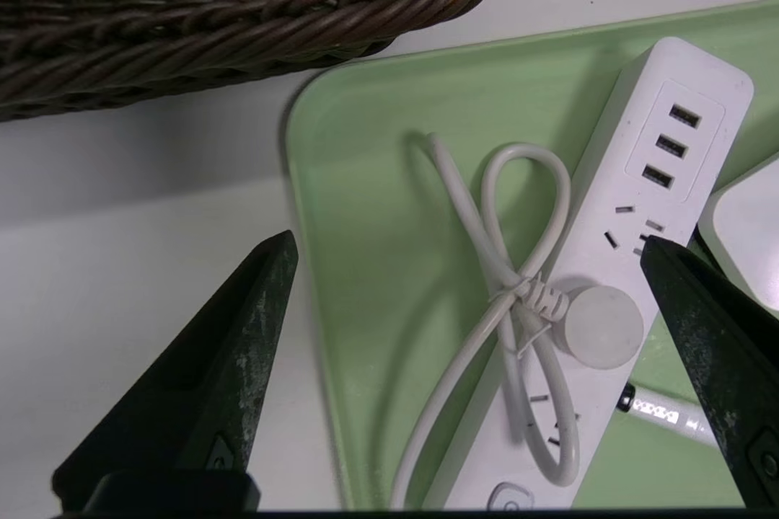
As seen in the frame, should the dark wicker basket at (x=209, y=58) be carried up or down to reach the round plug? down
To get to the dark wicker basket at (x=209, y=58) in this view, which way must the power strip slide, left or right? left
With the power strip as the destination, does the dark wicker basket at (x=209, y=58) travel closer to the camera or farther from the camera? farther
